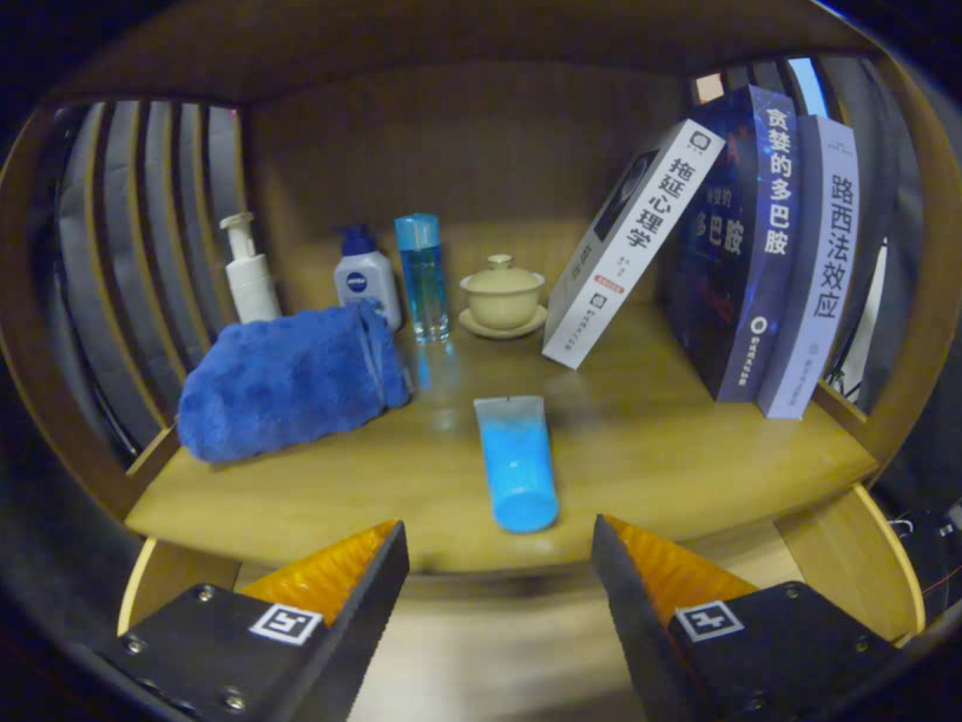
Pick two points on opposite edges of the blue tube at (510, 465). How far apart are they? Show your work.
Actual size ≈ 3.2 cm
Edges: (485, 469), (551, 459)
Size in pixels = √((551 - 485)² + (469 - 459)²) = 67 px
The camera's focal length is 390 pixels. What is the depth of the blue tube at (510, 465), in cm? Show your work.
Distance = focal length · actual size / size in pixels = 390 · 3.2 / 67 = 18.6 cm
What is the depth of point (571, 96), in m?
0.310
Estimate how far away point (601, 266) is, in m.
0.268
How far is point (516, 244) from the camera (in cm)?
41.8
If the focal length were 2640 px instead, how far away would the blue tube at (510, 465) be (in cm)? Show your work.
Distance = focal length · actual size / size in pixels = 2640 · 3.2 / 67 = 126.1 cm
